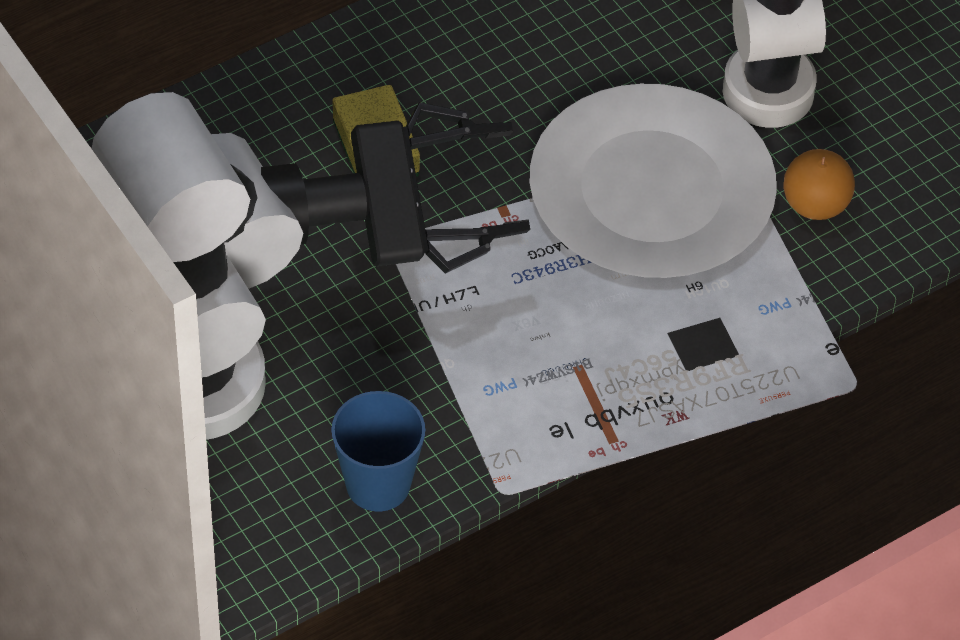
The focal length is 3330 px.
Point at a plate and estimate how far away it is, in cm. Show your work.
Position in the image: (653, 180)
Edge pixels: (530, 181), (775, 181)
Size in pixels = 775 - 530 = 245 px
Actual size ≈ 25.0 cm
Distance = focal length · actual size / size in pixels = 3330 · 25.0 / 245 = 339.8 cm
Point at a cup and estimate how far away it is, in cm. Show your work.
Position in the image: (378, 447)
Edge pixels: (367, 392), (398, 504)
Size in pixels = √((398 - 367)² + (504 - 392)²) = 116 px
Actual size ≈ 11.3 cm
Distance = focal length · actual size / size in pixels = 3330 · 11.3 / 116 = 324.4 cm
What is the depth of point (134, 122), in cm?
295.9
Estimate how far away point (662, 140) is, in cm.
344.7
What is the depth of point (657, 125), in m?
3.456
